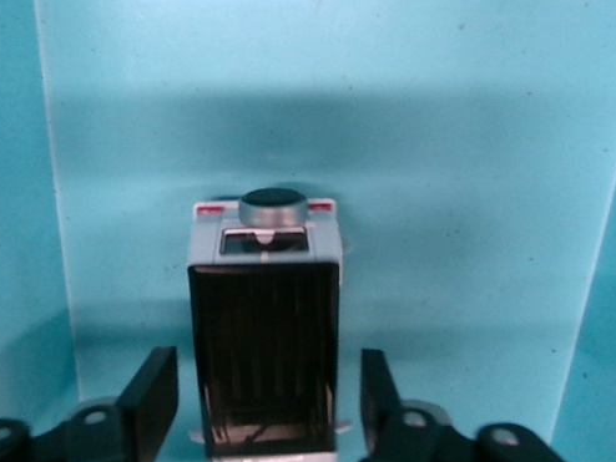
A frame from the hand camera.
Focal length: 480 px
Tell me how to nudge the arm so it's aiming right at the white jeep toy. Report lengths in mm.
1 millimetre left and 24 millimetres up.
